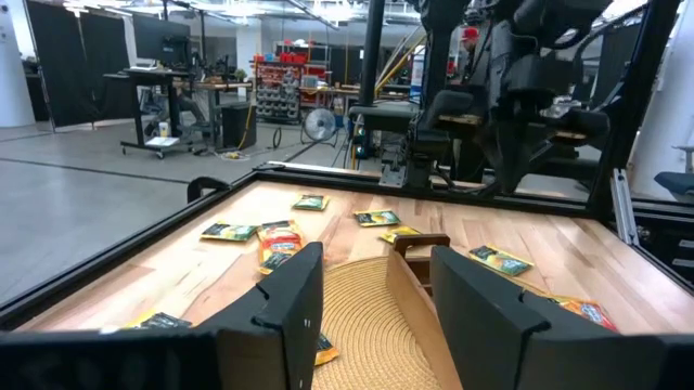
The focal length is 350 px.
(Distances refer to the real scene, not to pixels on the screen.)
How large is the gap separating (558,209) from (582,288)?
26.2cm

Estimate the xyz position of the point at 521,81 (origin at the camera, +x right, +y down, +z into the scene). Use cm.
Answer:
(16.8, -11.5, 34.4)

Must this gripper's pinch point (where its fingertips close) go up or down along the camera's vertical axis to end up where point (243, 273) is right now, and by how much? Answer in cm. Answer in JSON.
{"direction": "down", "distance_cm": 7.4}

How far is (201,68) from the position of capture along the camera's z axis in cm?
374.2

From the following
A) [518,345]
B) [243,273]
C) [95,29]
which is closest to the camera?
[518,345]

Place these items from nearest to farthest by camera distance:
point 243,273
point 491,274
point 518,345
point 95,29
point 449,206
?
point 518,345 → point 491,274 → point 243,273 → point 449,206 → point 95,29

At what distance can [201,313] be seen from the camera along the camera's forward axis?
360 millimetres

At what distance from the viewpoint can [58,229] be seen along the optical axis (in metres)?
2.005

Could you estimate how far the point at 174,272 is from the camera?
425 millimetres

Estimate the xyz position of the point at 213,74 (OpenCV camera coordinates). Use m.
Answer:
(-1.527, -1.380, 3.889)

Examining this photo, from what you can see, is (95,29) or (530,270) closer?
(530,270)

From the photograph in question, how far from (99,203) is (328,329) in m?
2.576

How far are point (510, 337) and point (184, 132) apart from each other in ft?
13.232

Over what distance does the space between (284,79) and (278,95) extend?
0.212 metres

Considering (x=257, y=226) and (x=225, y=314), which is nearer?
(x=225, y=314)

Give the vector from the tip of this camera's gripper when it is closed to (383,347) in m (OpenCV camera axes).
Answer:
(0.022, 0.124, 0.226)

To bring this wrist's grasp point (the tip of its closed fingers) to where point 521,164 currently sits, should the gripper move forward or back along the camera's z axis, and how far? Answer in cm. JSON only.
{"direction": "forward", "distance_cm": 25.9}

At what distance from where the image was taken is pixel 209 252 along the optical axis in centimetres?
47.2

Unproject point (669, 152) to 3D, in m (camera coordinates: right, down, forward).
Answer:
(2.512, -0.361, 2.732)

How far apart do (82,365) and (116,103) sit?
4.734 metres

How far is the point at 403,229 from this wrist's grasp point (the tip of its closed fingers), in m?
0.467

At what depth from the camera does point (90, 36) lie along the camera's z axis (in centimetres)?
356.4

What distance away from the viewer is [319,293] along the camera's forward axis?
9.2cm

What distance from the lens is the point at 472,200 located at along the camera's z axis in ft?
2.274

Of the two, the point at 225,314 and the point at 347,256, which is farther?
the point at 347,256

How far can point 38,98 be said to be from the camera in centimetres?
372.7

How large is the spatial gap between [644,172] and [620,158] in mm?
3050
